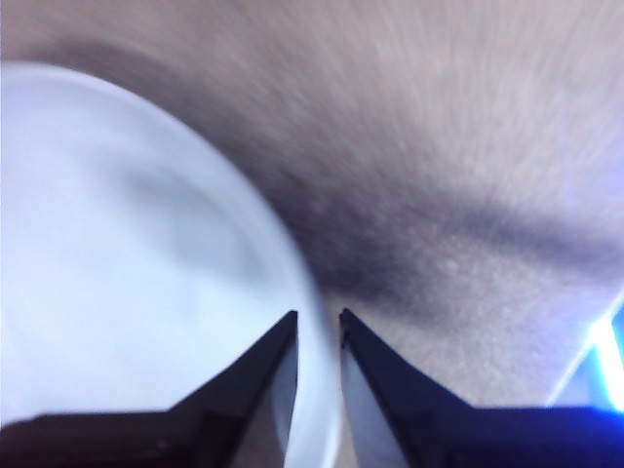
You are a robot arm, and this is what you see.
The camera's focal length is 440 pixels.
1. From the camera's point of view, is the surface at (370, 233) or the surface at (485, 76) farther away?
Probably the surface at (370, 233).
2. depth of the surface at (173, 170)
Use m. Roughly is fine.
That's 0.15 meters.
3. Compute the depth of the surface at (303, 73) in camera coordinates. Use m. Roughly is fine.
Approximately 0.14 meters.
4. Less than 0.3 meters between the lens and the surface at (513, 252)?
yes
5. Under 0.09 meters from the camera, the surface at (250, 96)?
no
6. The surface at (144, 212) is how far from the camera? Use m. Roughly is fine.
It's about 0.16 meters away.
